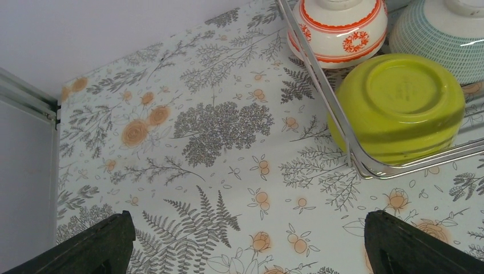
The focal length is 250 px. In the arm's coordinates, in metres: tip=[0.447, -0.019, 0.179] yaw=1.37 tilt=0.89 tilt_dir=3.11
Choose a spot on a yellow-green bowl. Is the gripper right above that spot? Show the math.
Yellow-green bowl: pixel (400, 95)
Spot straight below the gripper: (283, 241)
Offset right in the image: about 0.108 m
Offset up in the image: about 0.105 m
Image right, in the arm's axes = (cos(yaw), sin(yaw)) = (cos(1.37), sin(1.37)) = (0.199, 0.980)
Image up, in the arm's axes = (-sin(yaw), cos(yaw)) = (-0.980, 0.199)
Move = offset right * image right + offset up * image up = 0.108 * (0.199, 0.980) + 0.105 * (-0.980, 0.199) = (-0.081, 0.127) m
New position = tip + move = (0.447, -0.019) + (-0.081, 0.127) = (0.366, 0.108) m
Length of the move = sqrt((-0.081)^2 + 0.127^2) = 0.151 m
Lined up (within 0.02 m)? 0.151 >= 0.02, so no
